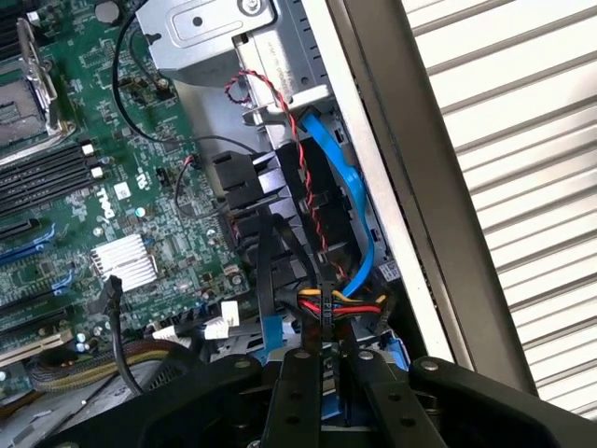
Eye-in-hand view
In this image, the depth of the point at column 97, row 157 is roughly 318 mm.
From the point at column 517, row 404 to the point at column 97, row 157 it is 341 mm.
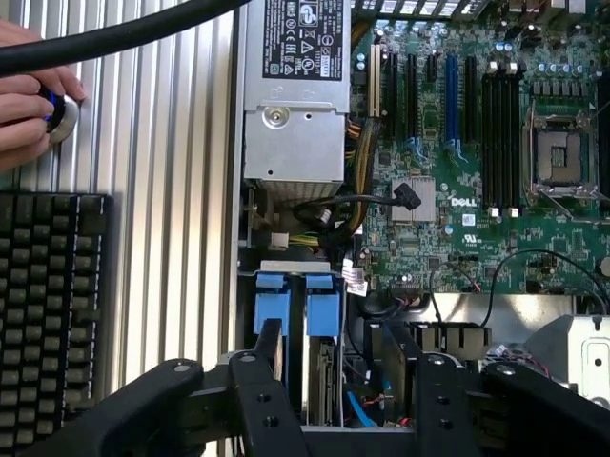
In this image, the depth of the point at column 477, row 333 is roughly 307 mm.
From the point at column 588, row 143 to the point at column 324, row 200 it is 307 mm.
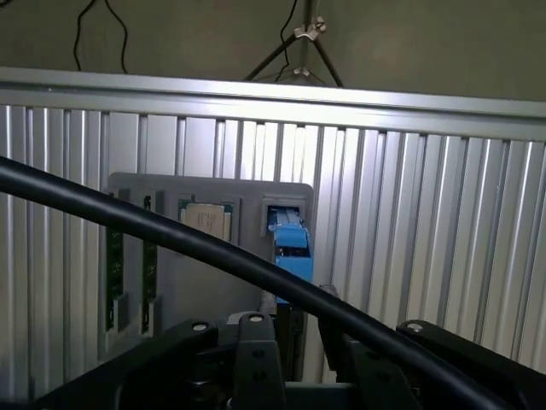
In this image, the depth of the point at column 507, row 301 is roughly 337 mm.
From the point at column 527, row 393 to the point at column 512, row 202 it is 315 mm.
